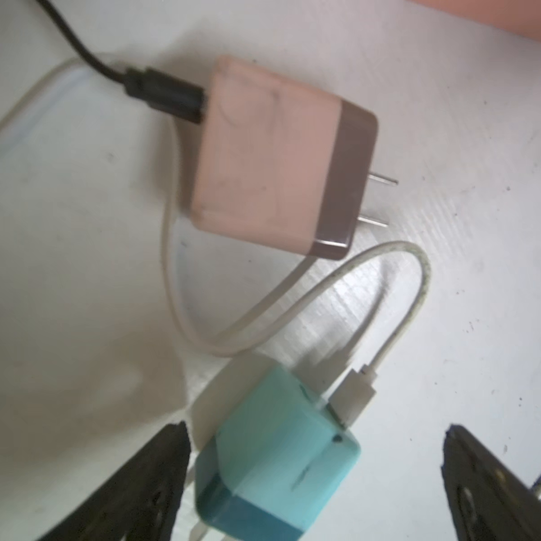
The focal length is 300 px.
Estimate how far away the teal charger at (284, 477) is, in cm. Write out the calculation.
Real size ~ 4.5 cm
Endpoints: (220, 427), (323, 507)
Size in the image = sqrt((323 - 220)**2 + (507 - 427)**2) = 130 px
Distance = focal length * real size / size in the image = 300 * 4.5 / 130 = 10.4 cm
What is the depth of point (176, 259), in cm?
9.7
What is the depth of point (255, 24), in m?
0.090
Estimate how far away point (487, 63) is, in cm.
12.1
